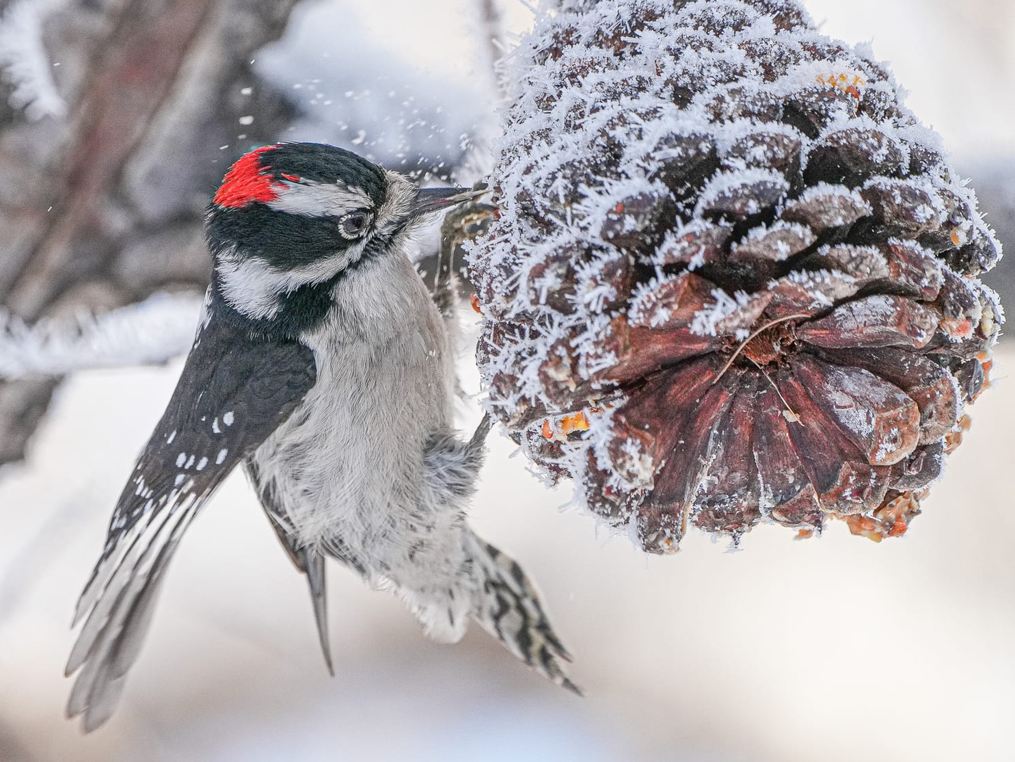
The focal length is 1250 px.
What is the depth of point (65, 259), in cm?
33.6
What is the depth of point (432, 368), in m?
0.284
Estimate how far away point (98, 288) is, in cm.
34.0
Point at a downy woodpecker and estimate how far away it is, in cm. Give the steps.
Position in the image: (313, 419)
Edge pixels: (325, 661), (333, 148)
Size in pixels = √((333 - 325)² + (661 - 148)²) = 513 px
True size ≈ 11.5 cm
Depth = focal length · true size / size in pixels = 1250 · 11.5 / 513 = 28.0 cm
